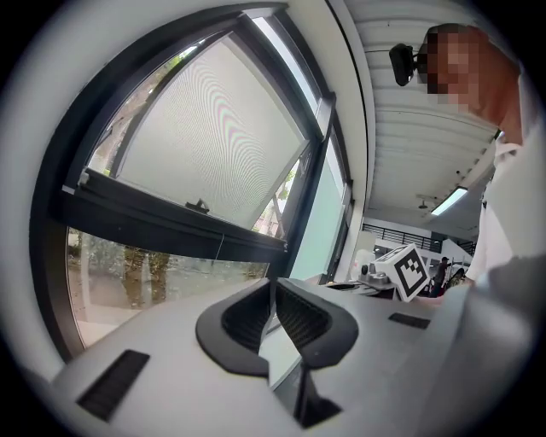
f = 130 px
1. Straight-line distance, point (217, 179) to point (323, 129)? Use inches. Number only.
33.1
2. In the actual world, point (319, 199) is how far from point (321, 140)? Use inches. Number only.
21.9
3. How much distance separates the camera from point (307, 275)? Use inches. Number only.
55.2
